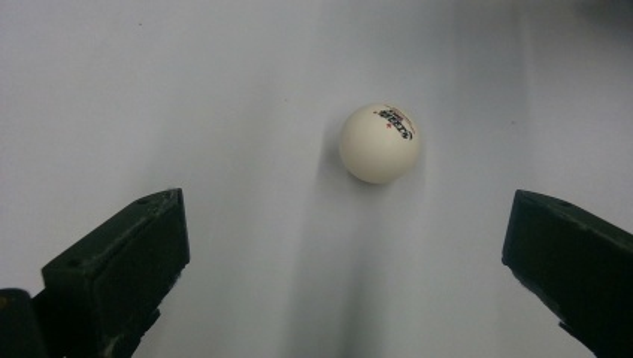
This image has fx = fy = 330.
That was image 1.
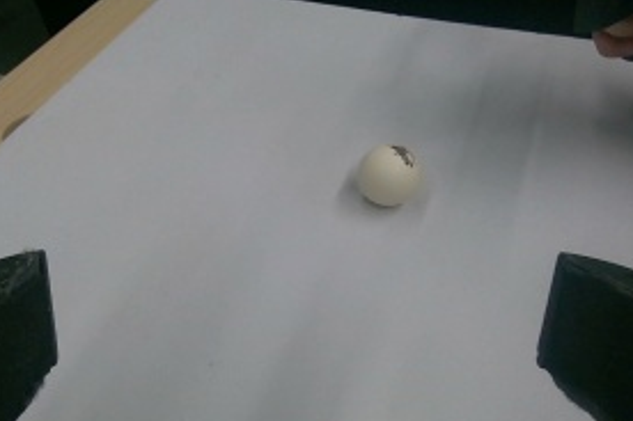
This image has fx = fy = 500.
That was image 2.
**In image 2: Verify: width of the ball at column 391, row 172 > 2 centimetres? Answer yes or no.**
yes

